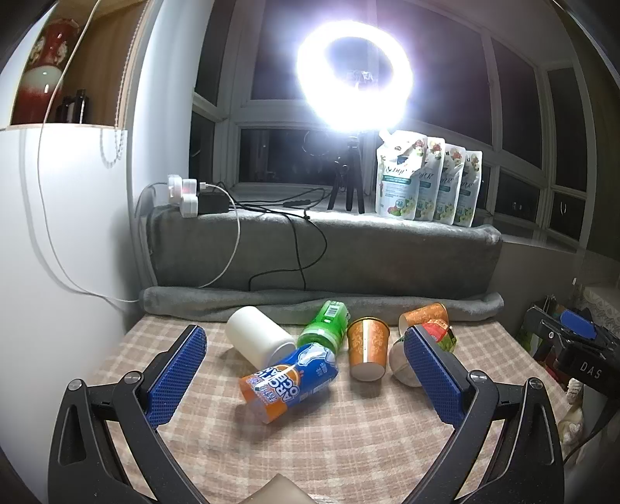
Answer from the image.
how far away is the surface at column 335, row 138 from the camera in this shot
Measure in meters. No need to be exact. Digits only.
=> 1.08
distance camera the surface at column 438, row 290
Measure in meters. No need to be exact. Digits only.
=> 0.48
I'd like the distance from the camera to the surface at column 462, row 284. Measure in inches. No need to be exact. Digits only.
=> 19
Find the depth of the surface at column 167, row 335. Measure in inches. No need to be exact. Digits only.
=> 14
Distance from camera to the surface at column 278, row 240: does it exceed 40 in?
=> nope
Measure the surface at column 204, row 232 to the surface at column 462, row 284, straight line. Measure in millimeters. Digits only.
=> 582
